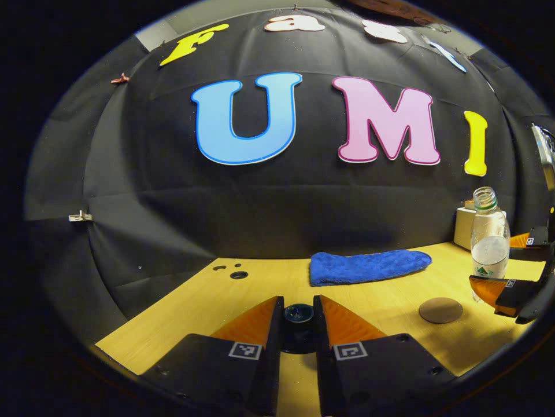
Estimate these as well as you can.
**Question:** What depth does the camera see the surface at (213, 275) at, in inches?
**Answer:** 19.7

**Question:** Depth reading at the surface at (291, 295), in inches?
**Answer:** 14.8

**Question:** closest to cam between the surface at (395, 298) and the surface at (249, 233)?
**Answer:** surface at (395, 298)

